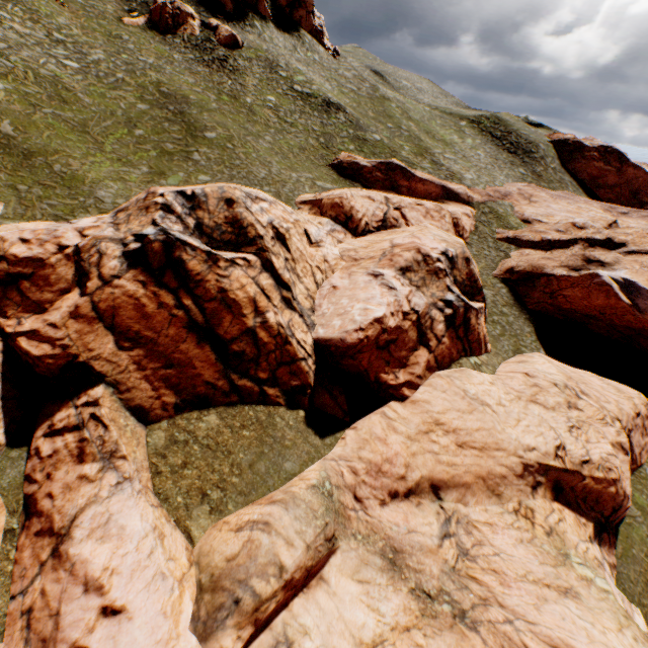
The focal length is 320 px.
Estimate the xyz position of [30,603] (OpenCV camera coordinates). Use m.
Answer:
(-9.59, 9.16, 10.60)

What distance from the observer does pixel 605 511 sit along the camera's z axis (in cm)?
1712

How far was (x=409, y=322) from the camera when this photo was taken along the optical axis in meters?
19.6

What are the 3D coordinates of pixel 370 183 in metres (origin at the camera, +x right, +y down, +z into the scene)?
(5.32, -16.19, 37.41)

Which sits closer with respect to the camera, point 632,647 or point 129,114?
point 632,647

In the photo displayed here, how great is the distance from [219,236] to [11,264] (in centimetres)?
899

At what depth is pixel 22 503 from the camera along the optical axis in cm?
1241

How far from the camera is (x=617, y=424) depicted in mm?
20188

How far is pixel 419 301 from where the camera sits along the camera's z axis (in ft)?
67.1

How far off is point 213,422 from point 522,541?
50.7 feet

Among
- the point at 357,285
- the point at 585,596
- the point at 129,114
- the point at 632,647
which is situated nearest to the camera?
the point at 632,647

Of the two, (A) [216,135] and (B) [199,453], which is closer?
(B) [199,453]

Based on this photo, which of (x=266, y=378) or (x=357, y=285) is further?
(x=357, y=285)

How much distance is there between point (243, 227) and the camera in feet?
59.2

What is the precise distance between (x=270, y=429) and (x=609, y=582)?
1702 centimetres

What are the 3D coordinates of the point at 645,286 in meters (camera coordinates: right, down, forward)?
(26.51, -3.13, 26.72)

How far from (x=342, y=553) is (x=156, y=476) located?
871cm

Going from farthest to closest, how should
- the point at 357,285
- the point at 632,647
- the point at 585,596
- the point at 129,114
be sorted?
the point at 129,114 → the point at 357,285 → the point at 585,596 → the point at 632,647

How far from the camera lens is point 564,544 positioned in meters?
14.9

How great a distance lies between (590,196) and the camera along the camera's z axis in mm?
57312

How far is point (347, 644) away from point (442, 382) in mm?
13124

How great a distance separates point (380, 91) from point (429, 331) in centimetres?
5353

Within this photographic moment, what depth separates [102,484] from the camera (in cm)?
1256
